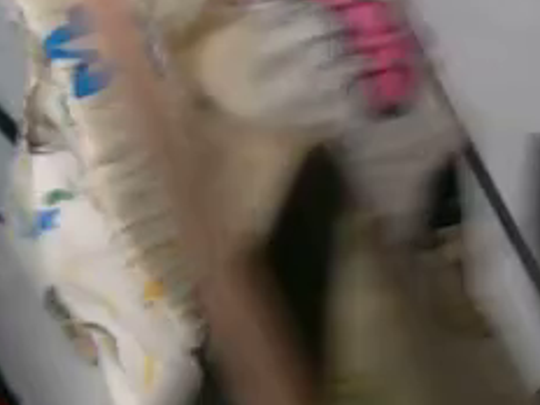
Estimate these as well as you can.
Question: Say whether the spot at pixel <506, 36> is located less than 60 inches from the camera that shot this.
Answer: yes

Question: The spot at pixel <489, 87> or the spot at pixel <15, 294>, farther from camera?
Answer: the spot at pixel <489, 87>

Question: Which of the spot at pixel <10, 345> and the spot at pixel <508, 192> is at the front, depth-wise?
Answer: the spot at pixel <10, 345>

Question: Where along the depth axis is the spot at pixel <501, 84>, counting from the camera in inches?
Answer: 46.0 inches

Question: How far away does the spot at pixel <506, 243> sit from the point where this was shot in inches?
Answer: 43.6 inches

